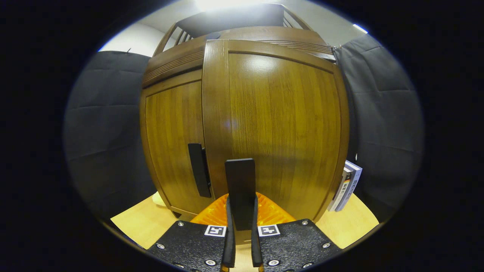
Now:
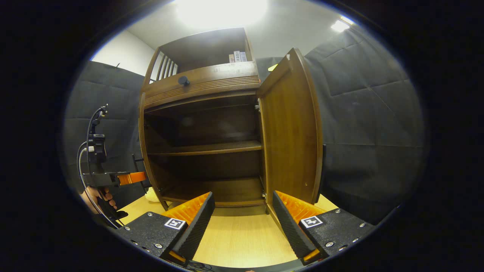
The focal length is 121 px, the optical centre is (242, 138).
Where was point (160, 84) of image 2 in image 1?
[176, 49]
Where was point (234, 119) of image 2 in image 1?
hidden
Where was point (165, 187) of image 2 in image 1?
hidden
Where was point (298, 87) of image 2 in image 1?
moved
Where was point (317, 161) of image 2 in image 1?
moved
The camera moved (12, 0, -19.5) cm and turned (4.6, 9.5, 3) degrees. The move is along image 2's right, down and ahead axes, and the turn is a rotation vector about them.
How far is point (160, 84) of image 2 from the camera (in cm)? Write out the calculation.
Same point in image 1: (176, 49)
Lens distortion: too large to triangulate
Estimated depth ≈ 41.6 cm
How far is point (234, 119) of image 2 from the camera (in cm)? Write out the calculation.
Same point in image 1: hidden, so can't triangulate
Estimated depth ≈ 76.1 cm
